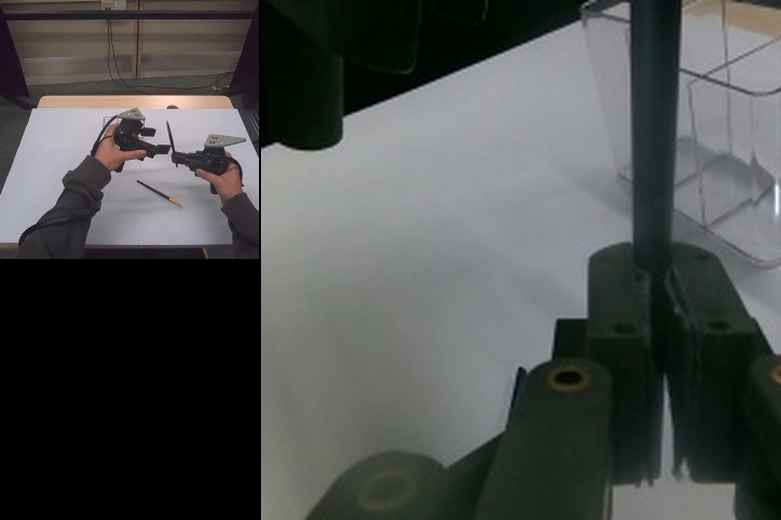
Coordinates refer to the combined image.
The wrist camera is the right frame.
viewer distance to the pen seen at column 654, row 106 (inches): 3
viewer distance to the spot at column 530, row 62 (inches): 20
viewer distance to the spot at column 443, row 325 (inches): 11
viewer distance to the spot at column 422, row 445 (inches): 9
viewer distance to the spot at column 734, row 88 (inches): 8
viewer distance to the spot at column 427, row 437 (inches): 9
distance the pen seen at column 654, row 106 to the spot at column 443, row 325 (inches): 8
